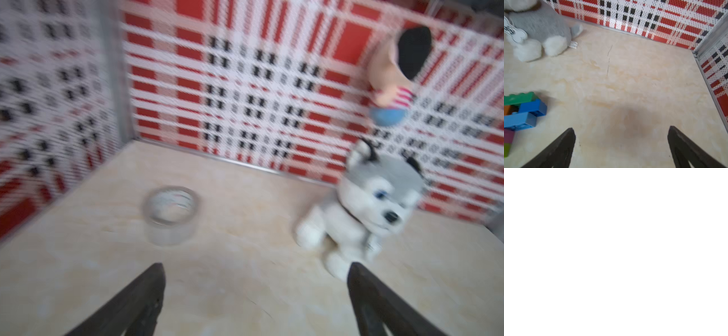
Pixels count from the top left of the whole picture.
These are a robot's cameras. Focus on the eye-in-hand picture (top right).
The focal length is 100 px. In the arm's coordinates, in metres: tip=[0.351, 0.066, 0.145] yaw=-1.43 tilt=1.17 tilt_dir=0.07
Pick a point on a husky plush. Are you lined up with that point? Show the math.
Husky plush: at (541, 27)
Spot straight below the gripper: (609, 152)
Error right in the picture ≈ -0.195 m
Error up in the picture ≈ 0.225 m
Picture right, in the arm's axes = (cos(yaw), sin(yaw)) = (cos(-1.43), sin(-1.43)) = (0.140, -0.990)
Picture up, in the arm's axes = (-sin(yaw), cos(yaw)) = (0.990, 0.140)
Move = error right × picture right + error up × picture up = -0.195 × (0.140, -0.990) + 0.225 × (0.990, 0.140) = (0.195, 0.225) m
Target = tip + move = (0.351, 0.066) + (0.195, 0.225) = (0.546, 0.291) m
Length of the move = √(0.195² + 0.225²) = 0.298 m
Lined up (within 0.02 m)? 0.298 ≥ 0.02, so no
